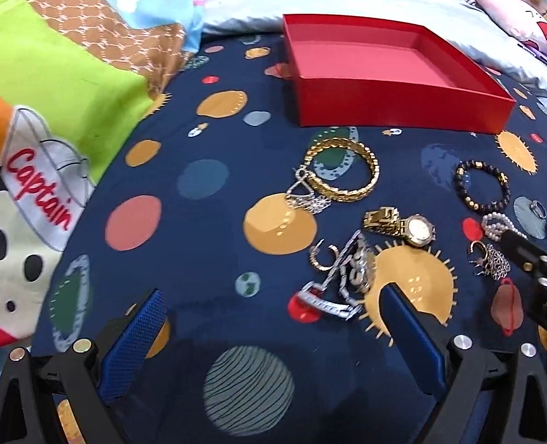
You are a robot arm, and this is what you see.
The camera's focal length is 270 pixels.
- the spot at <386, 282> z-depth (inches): 6
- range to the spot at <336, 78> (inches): 7
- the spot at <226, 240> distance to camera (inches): 7
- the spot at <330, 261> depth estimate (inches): 6
